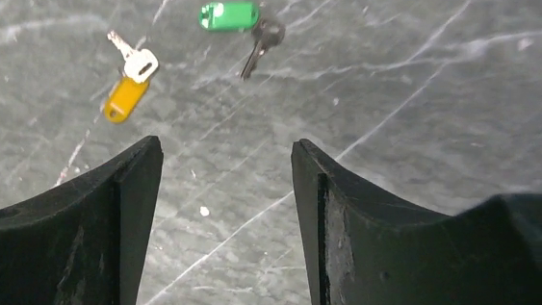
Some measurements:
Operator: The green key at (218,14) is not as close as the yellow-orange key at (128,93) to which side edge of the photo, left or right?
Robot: left
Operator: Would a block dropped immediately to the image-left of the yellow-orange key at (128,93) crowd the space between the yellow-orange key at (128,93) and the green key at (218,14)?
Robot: no
